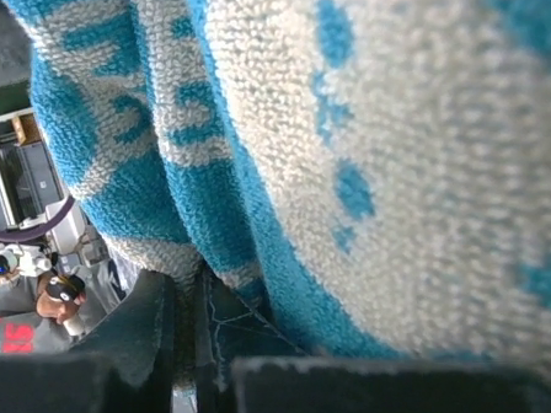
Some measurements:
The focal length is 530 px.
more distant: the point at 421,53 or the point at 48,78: the point at 48,78
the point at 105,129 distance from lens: 10.4 cm
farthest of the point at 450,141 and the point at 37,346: the point at 37,346
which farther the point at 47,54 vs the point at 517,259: the point at 47,54
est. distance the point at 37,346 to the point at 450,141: 113.6 cm
